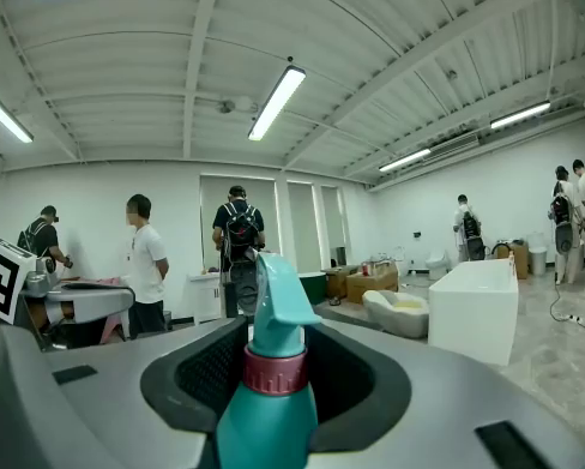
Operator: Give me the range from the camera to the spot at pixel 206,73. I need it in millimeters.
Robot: 1378 millimeters or so.
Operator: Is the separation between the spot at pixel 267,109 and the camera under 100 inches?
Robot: Yep
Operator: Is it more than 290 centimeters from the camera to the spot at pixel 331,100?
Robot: Nope
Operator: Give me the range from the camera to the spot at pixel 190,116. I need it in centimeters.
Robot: Around 174.1 centimeters.
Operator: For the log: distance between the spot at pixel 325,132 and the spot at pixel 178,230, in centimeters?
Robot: Around 282.8 centimeters, point to point.
